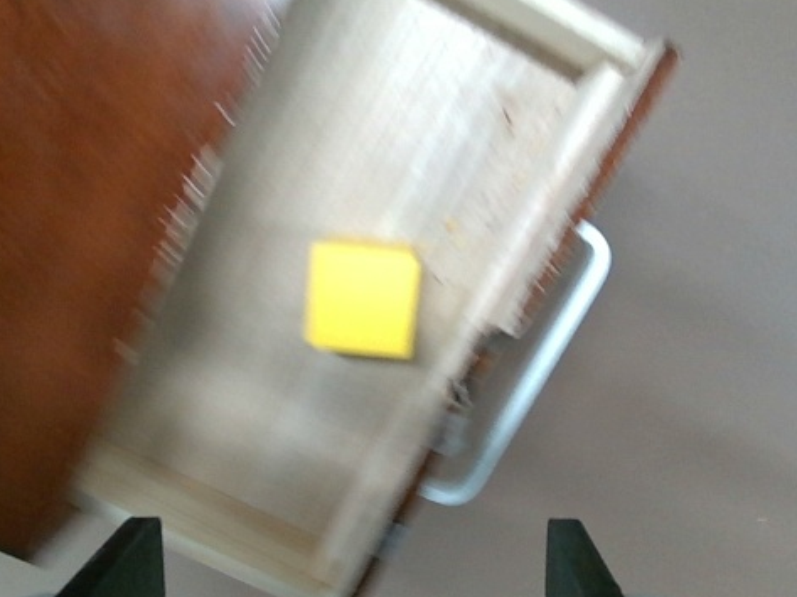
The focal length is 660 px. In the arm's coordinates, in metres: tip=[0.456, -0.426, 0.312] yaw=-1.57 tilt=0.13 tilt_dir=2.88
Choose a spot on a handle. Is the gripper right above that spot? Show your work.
Handle: at (447, 491)
Going straight down, the gripper lands at: (386, 355)
Error right in the image ≈ 0.029 m
Error up in the image ≈ -0.084 m
Image right, in the arm's axes = (cos(yaw), sin(yaw)) = (cos(-1.57), sin(-1.57)) = (0.001, -1.000)
Image up, in the arm's axes = (-sin(yaw), cos(yaw)) = (1.000, 0.001)
Move = error right × image right + error up × image up = 0.029 × (0.001, -1.000) + (-0.084) × (1.000, 0.001) = (-0.084, -0.029) m
New position = tip + move = (0.456, -0.426) + (-0.084, -0.029) = (0.372, -0.455) m
Length of the move = √((-0.084)² + (-0.029)²) = 0.089 m
Lined up (within 0.02 m)? 0.089 ≥ 0.02, so no
